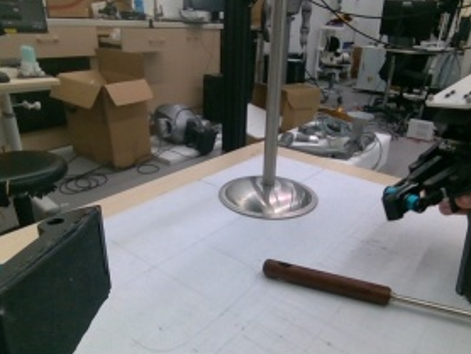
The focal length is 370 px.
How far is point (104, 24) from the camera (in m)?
2.588
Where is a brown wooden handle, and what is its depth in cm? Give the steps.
Position in the image: (363, 290)
Edges: (262, 267), (389, 297)
Apparent size = sqrt((389 - 262)^2 + (297 - 267)^2) = 130 px
Physical size: about 12.6 cm
Depth = focal length * physical size / apparent size = 370 * 12.6 / 130 = 35.9 cm
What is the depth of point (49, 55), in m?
2.354
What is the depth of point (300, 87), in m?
2.955
